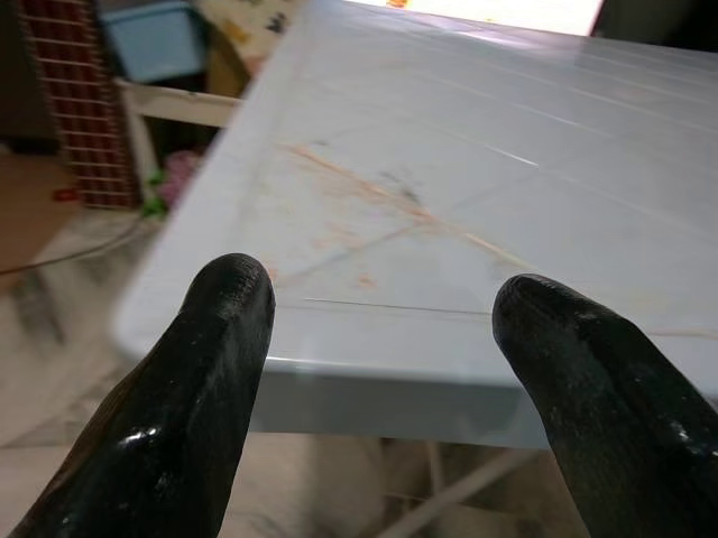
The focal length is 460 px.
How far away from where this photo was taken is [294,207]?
24.0cm

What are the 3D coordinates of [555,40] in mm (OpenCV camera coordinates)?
(295, -351, 698)

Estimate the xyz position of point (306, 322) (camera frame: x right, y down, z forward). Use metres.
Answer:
(-0.022, 0.021, 0.179)

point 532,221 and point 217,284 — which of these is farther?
point 532,221

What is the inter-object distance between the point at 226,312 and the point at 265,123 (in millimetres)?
268

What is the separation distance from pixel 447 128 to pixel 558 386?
0.979 feet

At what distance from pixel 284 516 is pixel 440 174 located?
764 mm

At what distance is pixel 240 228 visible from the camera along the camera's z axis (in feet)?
0.729

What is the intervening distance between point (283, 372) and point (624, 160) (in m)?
0.306

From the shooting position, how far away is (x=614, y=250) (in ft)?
0.791

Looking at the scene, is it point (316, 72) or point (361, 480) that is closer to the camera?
point (316, 72)

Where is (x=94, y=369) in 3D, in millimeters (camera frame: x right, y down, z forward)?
(-593, 221, 1001)

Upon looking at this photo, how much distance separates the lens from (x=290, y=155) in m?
0.285

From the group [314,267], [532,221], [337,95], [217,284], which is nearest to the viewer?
[217,284]

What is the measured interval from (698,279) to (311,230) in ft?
0.641

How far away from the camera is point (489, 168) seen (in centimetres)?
30.0

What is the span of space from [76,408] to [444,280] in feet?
3.247

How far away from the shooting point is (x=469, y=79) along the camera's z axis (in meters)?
0.463

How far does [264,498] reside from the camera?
841mm

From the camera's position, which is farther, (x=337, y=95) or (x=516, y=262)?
(x=337, y=95)

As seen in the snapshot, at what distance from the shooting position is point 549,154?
0.330 metres

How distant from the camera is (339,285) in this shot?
0.199 meters

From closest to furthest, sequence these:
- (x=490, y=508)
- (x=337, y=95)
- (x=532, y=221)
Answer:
(x=532, y=221) < (x=337, y=95) < (x=490, y=508)
